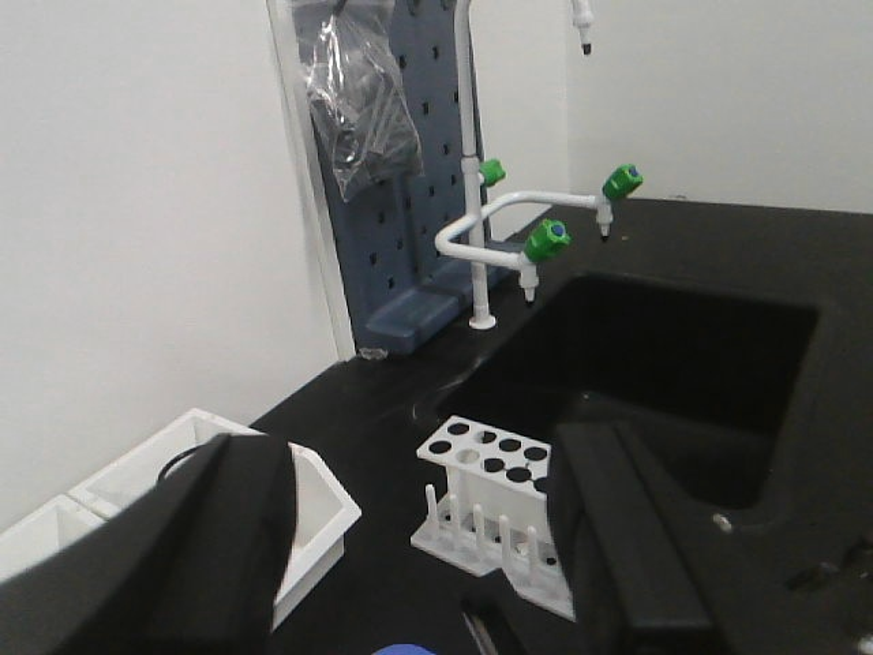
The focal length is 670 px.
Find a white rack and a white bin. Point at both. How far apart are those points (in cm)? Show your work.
White rack: at (489, 494), depth ≈ 64.6 cm
White bin: at (321, 512), depth ≈ 68.6 cm
Gap across the image ≈ 17.0 cm
Depth gap = 68.6 - 64.6 = 4.0 cm
Distance = √(gap across the image² + depth gap²) = √(17.0² + 4.0²) = 17.5 cm
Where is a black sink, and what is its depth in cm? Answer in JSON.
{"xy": [681, 356], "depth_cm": 115.4}
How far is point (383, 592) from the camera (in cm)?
64.5
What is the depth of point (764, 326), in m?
1.050
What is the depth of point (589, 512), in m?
0.095
